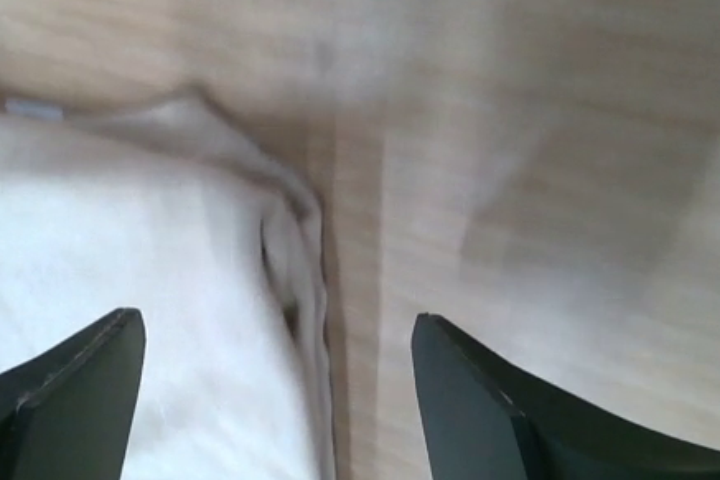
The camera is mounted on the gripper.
Which way should the cloth seen at (x=25, y=228) slide to reach the farther side edge of the photo, left or right? right
From the camera's view, which way should the gripper move to reach the small white tag seen at (x=37, y=109): left or right? left
